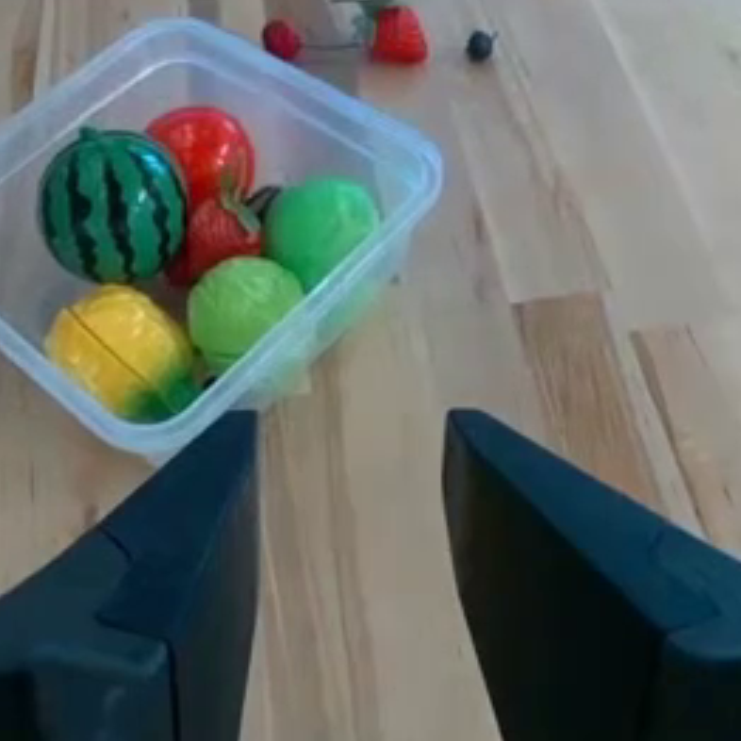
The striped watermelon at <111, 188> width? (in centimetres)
About 5.7 cm.

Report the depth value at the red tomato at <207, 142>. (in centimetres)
About 39.5 cm.

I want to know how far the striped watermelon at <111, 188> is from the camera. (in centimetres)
About 37.2 cm.

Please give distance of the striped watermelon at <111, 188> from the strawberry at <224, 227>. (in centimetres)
About 4.8 cm.

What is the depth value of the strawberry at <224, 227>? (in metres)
About 0.378 m.

